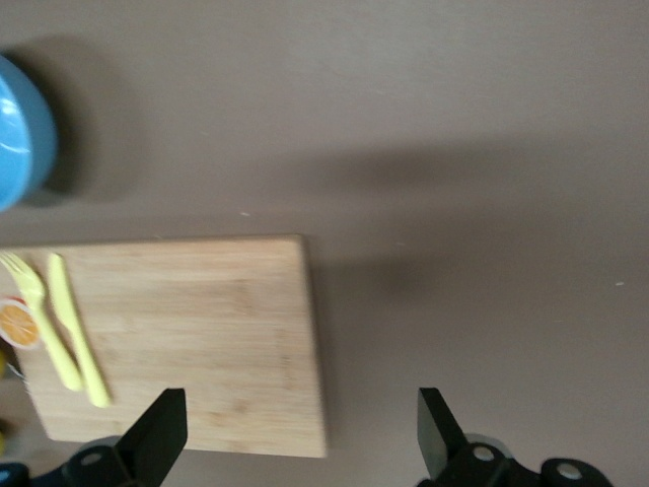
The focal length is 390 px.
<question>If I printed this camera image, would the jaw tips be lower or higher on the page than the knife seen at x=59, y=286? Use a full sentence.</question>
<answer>In the camera image, the jaw tips appear lower than the knife seen at x=59, y=286.</answer>
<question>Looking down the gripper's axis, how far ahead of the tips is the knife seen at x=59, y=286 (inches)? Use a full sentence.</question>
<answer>Looking down the gripper's axis, the fingertips are behind the knife seen at x=59, y=286 by 8.2in.</answer>
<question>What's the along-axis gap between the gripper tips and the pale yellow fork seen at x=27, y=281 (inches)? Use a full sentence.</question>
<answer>To be level with the pale yellow fork seen at x=27, y=281, the gripper must still advance 8.2in.</answer>
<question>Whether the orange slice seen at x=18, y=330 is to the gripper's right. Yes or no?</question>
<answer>No</answer>
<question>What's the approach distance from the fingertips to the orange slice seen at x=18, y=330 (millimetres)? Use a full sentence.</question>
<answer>The forward offset of the orange slice seen at x=18, y=330 from the gripper's fingertips along the tool axis is 230mm.</answer>
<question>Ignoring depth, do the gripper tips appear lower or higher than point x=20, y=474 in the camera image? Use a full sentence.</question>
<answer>In the camera image, the gripper tips appear higher than point x=20, y=474.</answer>
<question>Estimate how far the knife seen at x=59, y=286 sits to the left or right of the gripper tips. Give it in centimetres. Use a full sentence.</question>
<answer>To be in line with the knife seen at x=59, y=286, the fingertips should slide 24.6cm to the left.</answer>
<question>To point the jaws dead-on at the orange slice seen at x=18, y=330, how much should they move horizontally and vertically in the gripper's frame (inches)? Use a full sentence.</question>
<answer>In the gripper's own frame, pointing the fingers straight at the orange slice seen at x=18, y=330 calls for a shift of 12.0in to the left and 1.7in down.</answer>
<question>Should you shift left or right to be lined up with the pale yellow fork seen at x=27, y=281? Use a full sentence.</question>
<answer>In the photo, the pale yellow fork seen at x=27, y=281 is found to the left of the gripper.</answer>
